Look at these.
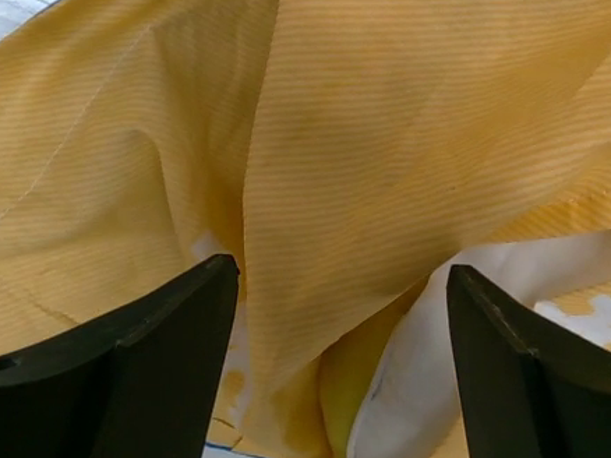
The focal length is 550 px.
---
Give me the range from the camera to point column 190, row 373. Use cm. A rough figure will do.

Roughly 12cm

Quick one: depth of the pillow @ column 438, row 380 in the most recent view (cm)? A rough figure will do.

Roughly 17cm

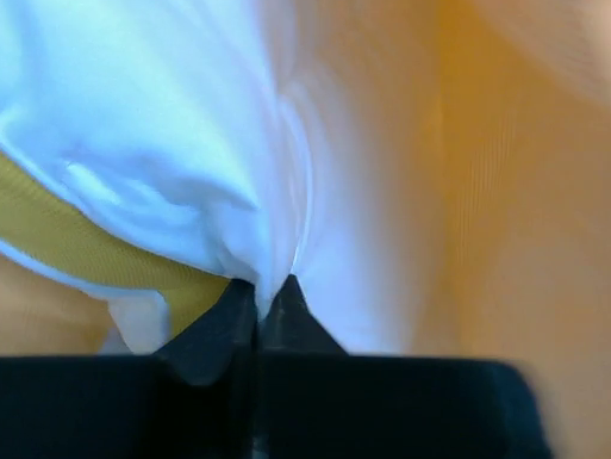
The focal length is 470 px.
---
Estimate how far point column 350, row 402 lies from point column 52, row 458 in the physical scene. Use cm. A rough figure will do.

Roughly 2cm

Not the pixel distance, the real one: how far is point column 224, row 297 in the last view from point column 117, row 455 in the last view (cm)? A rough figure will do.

Roughly 8cm

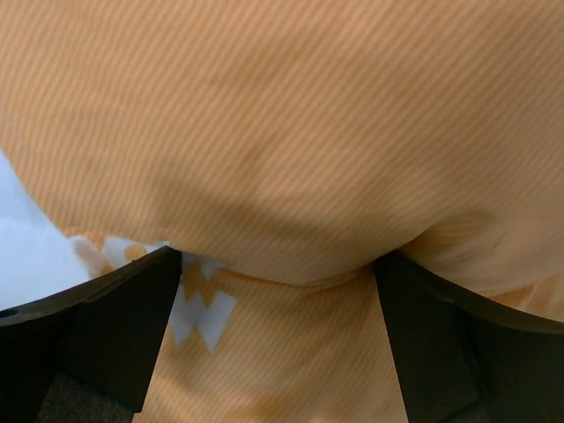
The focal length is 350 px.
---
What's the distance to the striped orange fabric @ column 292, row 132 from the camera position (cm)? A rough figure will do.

Roughly 10cm

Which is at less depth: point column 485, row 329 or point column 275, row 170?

Point column 485, row 329

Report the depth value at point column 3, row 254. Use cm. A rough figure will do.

Roughly 16cm

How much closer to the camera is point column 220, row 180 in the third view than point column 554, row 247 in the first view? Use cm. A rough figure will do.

5cm

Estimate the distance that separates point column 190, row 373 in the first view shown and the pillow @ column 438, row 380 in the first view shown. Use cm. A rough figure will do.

Roughly 9cm

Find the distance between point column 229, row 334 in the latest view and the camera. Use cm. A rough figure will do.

Roughly 14cm

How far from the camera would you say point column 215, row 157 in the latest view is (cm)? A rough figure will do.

Roughly 10cm

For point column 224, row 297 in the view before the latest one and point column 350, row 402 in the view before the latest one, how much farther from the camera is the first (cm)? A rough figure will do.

Roughly 8cm

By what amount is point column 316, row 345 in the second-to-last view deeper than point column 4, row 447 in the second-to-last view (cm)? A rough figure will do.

Roughly 6cm

